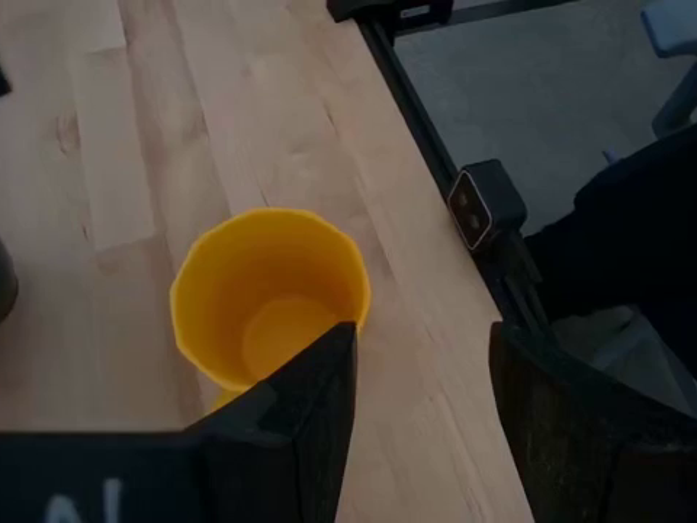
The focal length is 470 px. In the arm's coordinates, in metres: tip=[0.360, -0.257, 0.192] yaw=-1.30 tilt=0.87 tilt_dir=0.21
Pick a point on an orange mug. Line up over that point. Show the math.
Orange mug: at (270, 284)
Where the gripper would land: (384, 459)
Gap right in the image: about -0.071 m
Gap up in the image: about 0.092 m
Image right, in the arm's axes = (cos(yaw), sin(yaw)) = (cos(-1.30), sin(-1.30)) = (0.267, -0.964)
Image up, in the arm's axes = (-sin(yaw), cos(yaw)) = (0.964, 0.267)
Move = gap right * image right + gap up * image up = -0.071 * (0.267, -0.964) + 0.092 * (0.964, 0.267) = (0.070, 0.093) m
Goal = tip + move = (0.360, -0.257) + (0.070, 0.093) = (0.430, -0.164) m
Length of the move = sqrt(0.070^2 + 0.093^2) = 0.116 m
Lined up before moving (within 0.02 m)? 0.116 >= 0.02, so no
